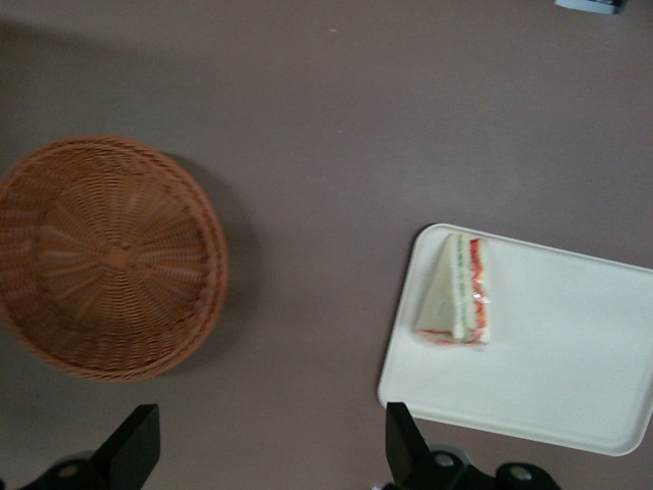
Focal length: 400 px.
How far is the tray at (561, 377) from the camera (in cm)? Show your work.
Real span ≈ 26.6 cm
Edges: (507, 434), (549, 247)
Span in the image = √((549 − 507)² + (434 − 247)²) = 192 px
Depth = focal length × real span ÷ span in the image = 400 × 26.6 ÷ 192 = 55.4 cm
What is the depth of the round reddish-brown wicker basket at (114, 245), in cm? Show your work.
Real span ≈ 28.8 cm
Edges: (113, 137), (113, 380)
Span in the image = 380 − 137 = 243 px
Depth = focal length × real span ÷ span in the image = 400 × 28.8 ÷ 243 = 47.4 cm
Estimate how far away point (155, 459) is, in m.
0.136
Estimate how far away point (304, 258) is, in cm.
51.7
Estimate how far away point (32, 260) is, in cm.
49.5
